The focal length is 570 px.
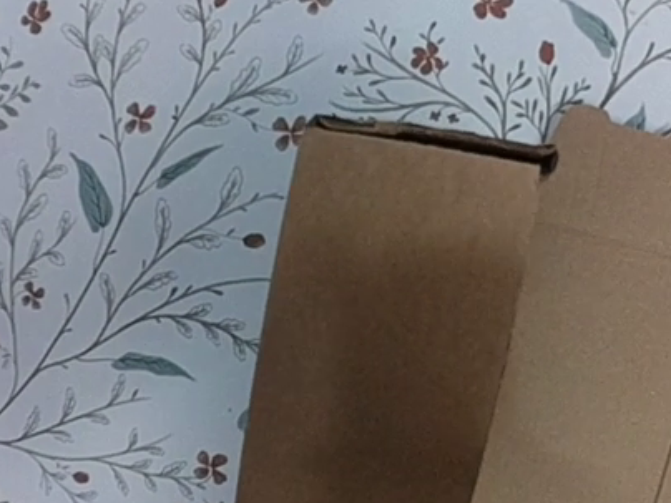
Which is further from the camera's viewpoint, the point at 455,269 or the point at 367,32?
the point at 367,32

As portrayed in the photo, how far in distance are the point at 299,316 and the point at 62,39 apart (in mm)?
188

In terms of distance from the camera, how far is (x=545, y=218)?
195 millimetres

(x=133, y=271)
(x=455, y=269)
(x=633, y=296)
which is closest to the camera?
(x=455, y=269)

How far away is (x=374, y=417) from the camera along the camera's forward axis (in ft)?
0.352

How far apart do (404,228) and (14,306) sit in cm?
19.2

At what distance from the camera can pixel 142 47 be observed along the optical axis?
0.214m

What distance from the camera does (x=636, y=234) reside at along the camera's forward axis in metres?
0.192

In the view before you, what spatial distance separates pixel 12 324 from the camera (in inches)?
8.63

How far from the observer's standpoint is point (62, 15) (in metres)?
0.218

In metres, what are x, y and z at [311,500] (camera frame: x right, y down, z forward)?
(-0.006, 0.052, 0.110)

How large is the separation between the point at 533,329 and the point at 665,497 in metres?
0.096

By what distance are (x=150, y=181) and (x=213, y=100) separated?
4.0 cm

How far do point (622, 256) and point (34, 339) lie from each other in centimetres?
24.0

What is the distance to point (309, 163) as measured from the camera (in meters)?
0.113

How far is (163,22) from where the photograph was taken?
213 millimetres

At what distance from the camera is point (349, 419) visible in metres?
0.109

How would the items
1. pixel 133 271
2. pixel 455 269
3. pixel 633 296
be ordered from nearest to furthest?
pixel 455 269 → pixel 633 296 → pixel 133 271

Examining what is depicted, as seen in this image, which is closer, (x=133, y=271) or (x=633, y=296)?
(x=633, y=296)

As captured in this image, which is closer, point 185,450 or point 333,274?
point 333,274

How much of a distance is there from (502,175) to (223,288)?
13.2 centimetres

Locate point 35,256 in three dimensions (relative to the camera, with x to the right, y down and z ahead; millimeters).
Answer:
(-127, 2, 218)

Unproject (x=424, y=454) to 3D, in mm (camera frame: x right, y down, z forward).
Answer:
(17, 40, 105)
